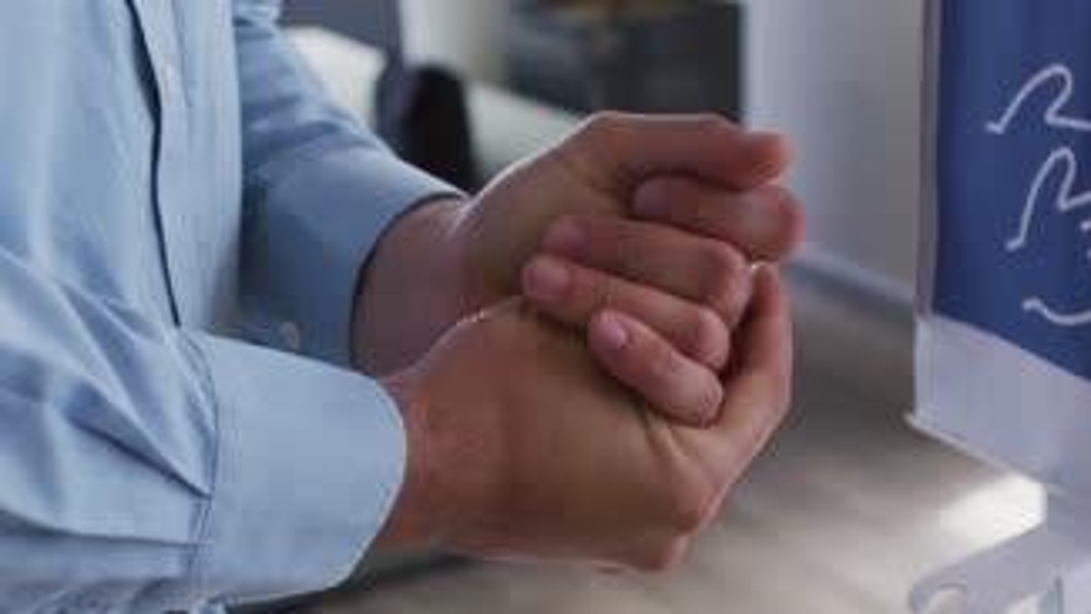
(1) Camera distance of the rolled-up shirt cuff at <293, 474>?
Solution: 105.0 cm
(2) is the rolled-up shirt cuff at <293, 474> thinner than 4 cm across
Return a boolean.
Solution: false
